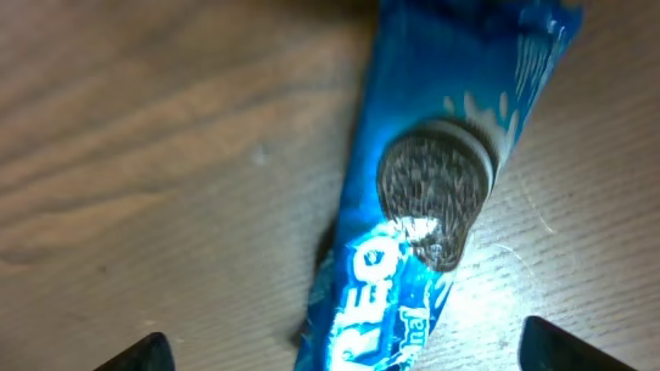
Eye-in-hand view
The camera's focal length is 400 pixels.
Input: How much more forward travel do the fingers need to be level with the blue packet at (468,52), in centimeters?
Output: 4.2 cm
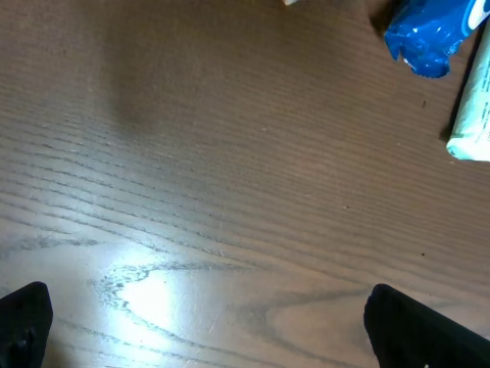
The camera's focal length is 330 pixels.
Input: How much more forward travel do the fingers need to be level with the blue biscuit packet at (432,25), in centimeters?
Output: 13.3 cm
